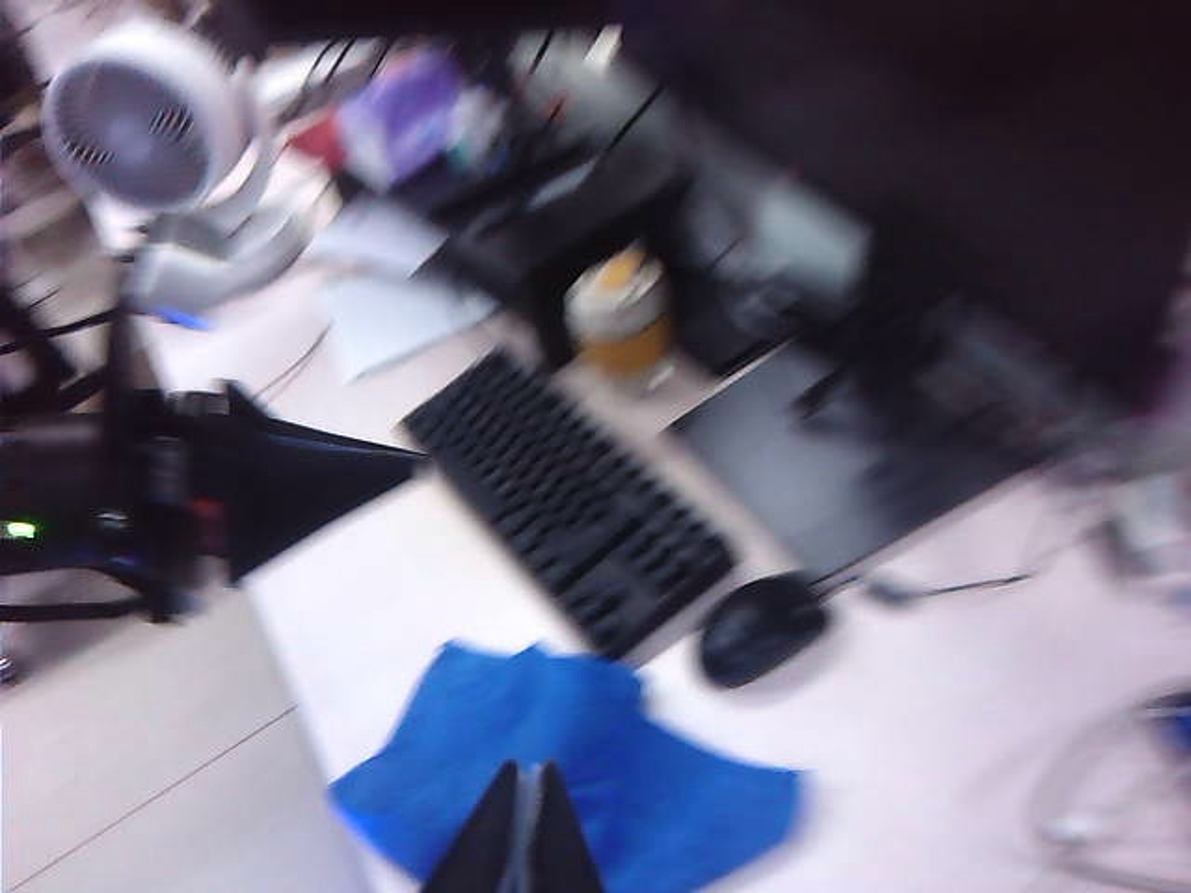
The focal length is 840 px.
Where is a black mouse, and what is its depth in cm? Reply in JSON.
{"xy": [767, 618], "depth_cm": 60.1}
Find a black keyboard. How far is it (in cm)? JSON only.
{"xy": [609, 540], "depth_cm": 67.3}
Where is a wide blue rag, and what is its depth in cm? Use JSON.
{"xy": [676, 813], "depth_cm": 54.1}
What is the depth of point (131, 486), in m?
0.296
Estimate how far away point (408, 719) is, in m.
0.631
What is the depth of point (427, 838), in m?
0.550
